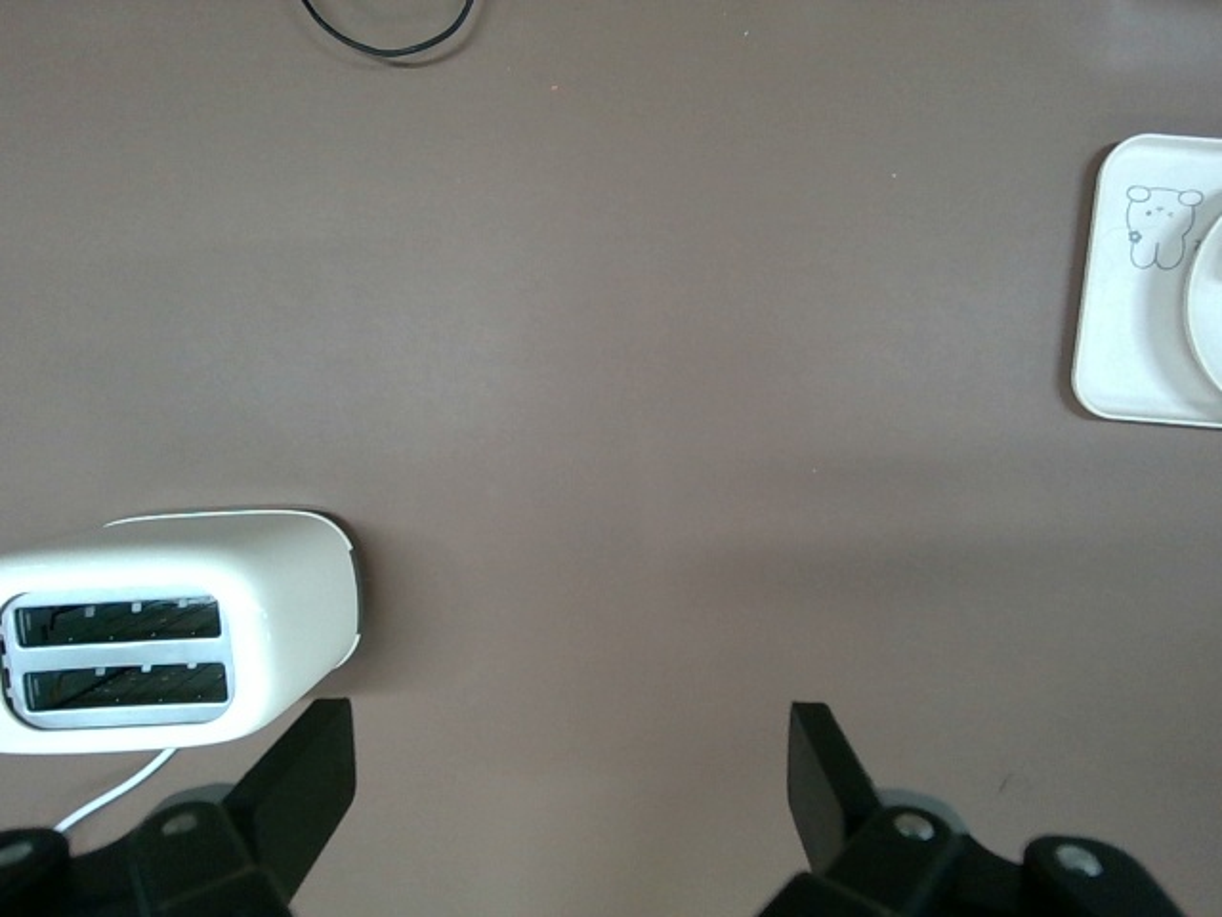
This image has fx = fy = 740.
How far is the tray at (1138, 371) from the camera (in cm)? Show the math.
True span ≈ 22.5 cm
Opposite edges: (1147, 134), (1147, 421)
Span in pixels = 421 - 134 = 287 px
Depth = focal length × true span / span in pixels = 740 × 22.5 / 287 = 58.0 cm
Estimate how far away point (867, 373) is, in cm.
59.5
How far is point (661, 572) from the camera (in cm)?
60.9
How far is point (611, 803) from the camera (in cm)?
62.5
